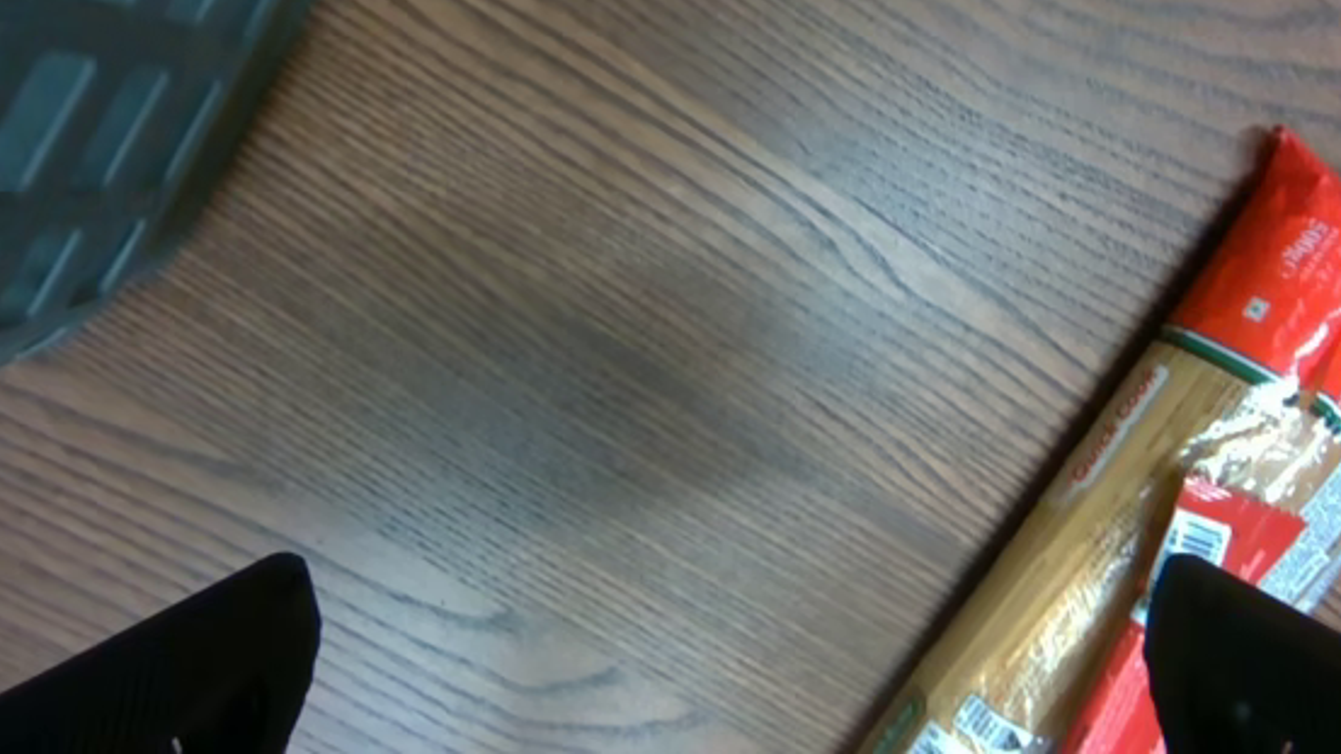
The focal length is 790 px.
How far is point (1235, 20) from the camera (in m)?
0.229
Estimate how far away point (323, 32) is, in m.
0.218
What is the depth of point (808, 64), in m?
0.225
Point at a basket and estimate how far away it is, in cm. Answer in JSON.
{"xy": [88, 78], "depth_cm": 14.1}
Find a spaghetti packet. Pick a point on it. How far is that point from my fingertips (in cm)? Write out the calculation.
Where the fingertips would meet: pixel (713, 599), depth ≈ 9.5 cm
Spaghetti packet: pixel (1254, 464), depth ≈ 21.0 cm
Ahead = object depth - fingertip depth = 21.0 - 9.5 = 11.5 cm
Right of the fingertips ≈ 14.5 cm
Down from the fingertips ≈ 0.5 cm
Total distance = √(ahead² + right² + down²) = √(11.5² + 14.5² + 0.5²) = 18.5 cm
